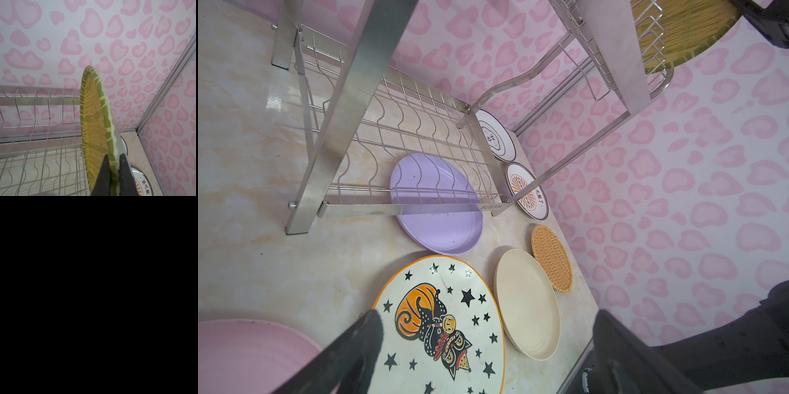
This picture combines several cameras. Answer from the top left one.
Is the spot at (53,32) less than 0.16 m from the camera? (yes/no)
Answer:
No
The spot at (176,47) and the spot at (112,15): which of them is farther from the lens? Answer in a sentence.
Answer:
The spot at (176,47) is more distant.
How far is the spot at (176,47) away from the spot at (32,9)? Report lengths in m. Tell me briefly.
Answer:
Around 0.503 m, point to point.
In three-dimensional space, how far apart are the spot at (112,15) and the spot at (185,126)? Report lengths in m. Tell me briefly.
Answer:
Approximately 0.510 m.
